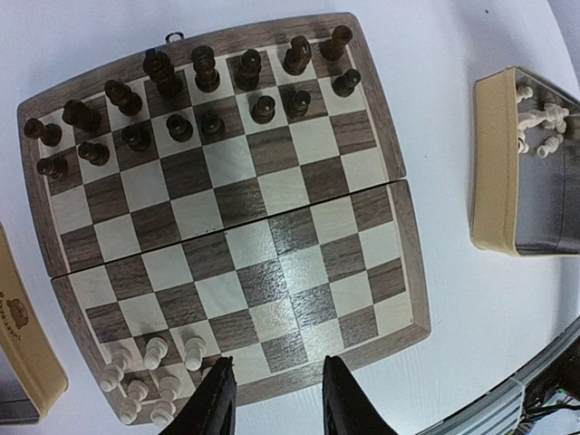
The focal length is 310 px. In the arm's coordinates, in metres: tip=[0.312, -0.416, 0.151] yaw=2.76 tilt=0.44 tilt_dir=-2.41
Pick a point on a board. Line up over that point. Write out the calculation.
Board: at (273, 236)
Spot straight below the gripper: (246, 279)
Gap right in the image: about 0.019 m
Gap up in the image: about 0.030 m
Image right, in the arm's axes = (cos(yaw), sin(yaw)) = (cos(2.76), sin(2.76)) = (-0.928, 0.372)
Image up, in the arm's axes = (-sin(yaw), cos(yaw)) = (-0.372, -0.928)
Move = gap right * image right + gap up * image up = 0.019 * (-0.928, 0.372) + 0.030 * (-0.372, -0.928) = (-0.029, -0.021) m
Target = tip + move = (0.312, -0.416) + (-0.029, -0.021) = (0.283, -0.437) m
Length of the move = sqrt((-0.029)^2 + (-0.021)^2) = 0.036 m
Lined up to begin with (within 0.02 m)? 0.036 >= 0.02, so no
